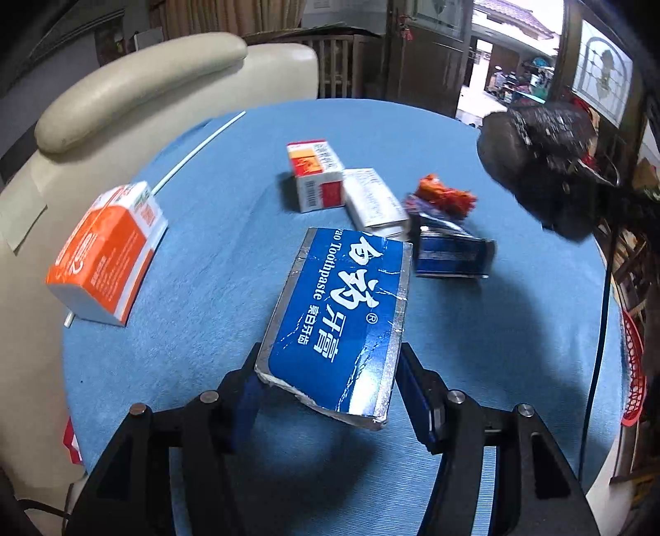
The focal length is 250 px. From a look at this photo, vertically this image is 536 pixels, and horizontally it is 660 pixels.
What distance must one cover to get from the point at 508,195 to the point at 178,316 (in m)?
0.446

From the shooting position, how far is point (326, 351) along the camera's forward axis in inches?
3.68

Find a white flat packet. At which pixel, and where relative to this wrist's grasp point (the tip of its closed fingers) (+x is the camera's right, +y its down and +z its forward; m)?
(373, 198), offset (0.046, -0.120, 0.114)

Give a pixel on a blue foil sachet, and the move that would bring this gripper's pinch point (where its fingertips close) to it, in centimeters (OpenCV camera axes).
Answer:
[451,252], offset (10.7, -6.1, 7.0)

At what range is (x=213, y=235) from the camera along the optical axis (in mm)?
239

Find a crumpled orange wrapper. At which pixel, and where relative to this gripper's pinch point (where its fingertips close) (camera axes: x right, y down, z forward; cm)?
[443,196], offset (12.8, -13.1, 11.9)

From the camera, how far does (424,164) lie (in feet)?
1.070

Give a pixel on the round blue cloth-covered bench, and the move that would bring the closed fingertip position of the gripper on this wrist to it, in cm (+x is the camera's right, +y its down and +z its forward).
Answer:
(515,330), offset (16.5, 0.7, 4.5)

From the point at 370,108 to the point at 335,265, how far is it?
1.854ft

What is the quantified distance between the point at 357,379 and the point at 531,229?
1.081 feet

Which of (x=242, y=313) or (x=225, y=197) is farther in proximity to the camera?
(x=225, y=197)

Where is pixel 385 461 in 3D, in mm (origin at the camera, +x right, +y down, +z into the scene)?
(36, 112, 126)

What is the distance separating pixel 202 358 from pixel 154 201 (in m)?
0.175

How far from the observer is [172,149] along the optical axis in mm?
387

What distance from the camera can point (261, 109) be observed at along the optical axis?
500 mm

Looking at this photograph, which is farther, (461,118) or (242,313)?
(461,118)

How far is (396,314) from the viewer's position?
0.330 feet

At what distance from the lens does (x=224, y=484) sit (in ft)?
0.140

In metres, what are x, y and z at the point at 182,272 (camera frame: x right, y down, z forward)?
(-0.139, -0.010, 0.212)

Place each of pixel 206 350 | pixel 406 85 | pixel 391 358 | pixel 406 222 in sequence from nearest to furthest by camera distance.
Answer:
pixel 391 358 → pixel 206 350 → pixel 406 222 → pixel 406 85

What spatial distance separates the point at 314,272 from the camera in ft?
0.351

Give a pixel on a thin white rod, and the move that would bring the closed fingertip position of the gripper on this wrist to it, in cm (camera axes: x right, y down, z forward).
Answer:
(182,163), offset (-24.8, -23.8, 21.0)
